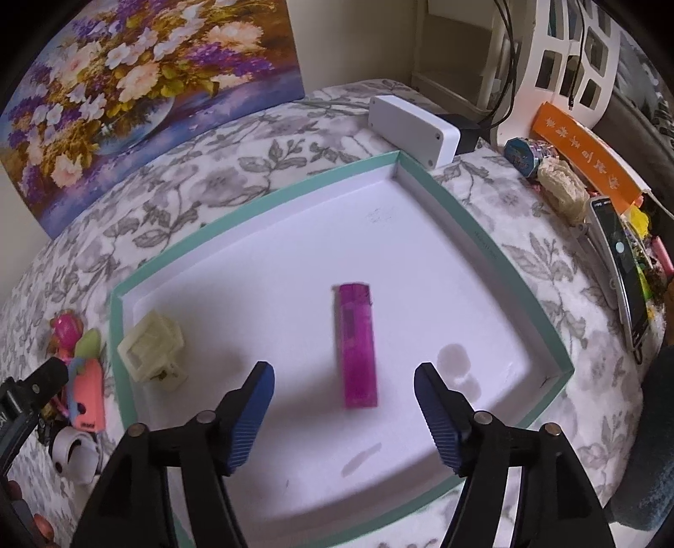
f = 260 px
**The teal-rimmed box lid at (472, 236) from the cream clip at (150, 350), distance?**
About 25.2 cm apart.

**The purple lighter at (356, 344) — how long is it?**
Probably 7.9 cm.

